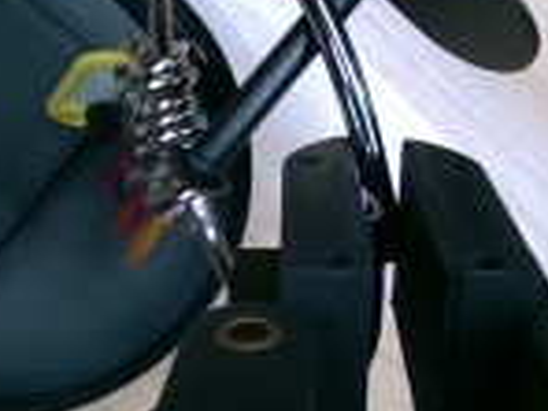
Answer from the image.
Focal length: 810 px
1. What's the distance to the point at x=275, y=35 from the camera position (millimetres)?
295 mm
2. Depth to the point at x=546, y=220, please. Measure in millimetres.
320 mm
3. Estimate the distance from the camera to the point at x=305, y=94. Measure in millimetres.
298 mm
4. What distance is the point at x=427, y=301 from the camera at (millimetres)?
86 mm
